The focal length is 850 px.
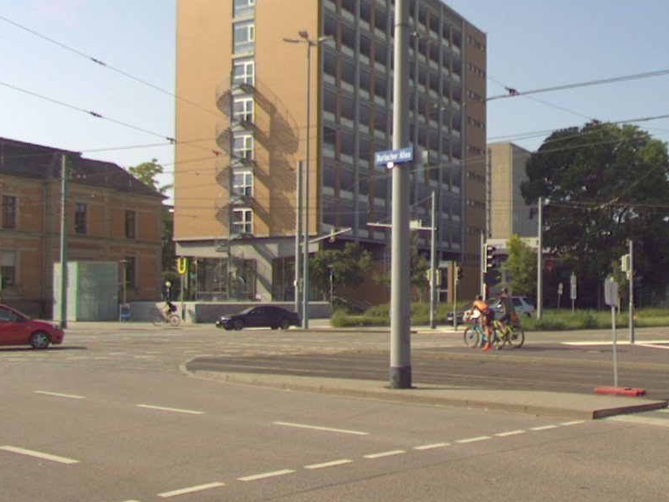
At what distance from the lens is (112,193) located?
245ft

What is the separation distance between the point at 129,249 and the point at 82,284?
16076mm

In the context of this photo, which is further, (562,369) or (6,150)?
(6,150)

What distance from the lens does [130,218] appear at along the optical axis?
78587mm

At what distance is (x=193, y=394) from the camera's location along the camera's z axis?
14022 mm

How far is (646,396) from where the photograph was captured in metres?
14.1

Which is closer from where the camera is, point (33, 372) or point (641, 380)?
point (641, 380)

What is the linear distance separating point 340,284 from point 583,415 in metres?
67.5

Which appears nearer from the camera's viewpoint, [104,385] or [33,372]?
[104,385]

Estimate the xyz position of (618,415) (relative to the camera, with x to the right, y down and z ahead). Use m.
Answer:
(3.71, 2.08, 10.76)

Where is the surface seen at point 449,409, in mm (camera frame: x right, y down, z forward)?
(1607, 2133, 11654)

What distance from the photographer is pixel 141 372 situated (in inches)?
781

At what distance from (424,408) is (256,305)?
62.3m

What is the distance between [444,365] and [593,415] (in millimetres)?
11126

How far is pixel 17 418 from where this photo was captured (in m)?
10.9

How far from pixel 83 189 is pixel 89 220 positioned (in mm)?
2635

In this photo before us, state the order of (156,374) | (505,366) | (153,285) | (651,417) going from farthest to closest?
(153,285) → (505,366) → (156,374) → (651,417)

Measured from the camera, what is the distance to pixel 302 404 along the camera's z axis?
12.4m

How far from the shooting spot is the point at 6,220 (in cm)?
6772

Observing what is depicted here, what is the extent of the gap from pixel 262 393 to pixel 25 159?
62.8 metres

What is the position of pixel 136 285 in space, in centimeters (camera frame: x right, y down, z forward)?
(-1762, 301, 7842)

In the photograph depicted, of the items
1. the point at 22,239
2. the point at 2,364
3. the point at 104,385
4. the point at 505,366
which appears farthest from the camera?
the point at 22,239

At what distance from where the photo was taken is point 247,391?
1458 centimetres
